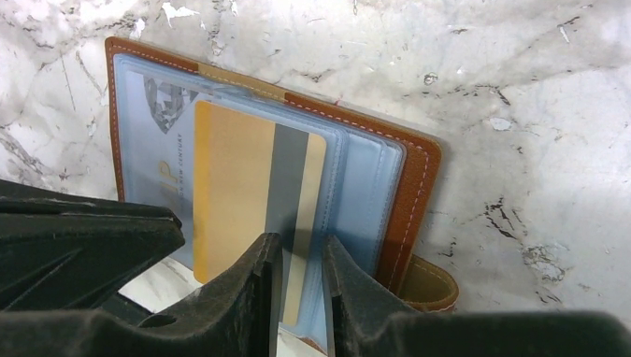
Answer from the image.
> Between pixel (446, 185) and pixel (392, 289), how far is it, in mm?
42 mm
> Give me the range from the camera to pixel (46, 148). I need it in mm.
261 mm
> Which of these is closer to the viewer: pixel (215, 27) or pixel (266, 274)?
pixel (266, 274)
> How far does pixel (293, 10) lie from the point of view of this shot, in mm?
136 mm
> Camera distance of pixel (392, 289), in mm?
140 mm
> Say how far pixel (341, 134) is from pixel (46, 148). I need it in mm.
224 mm
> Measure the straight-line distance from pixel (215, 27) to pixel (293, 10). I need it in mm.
37 mm
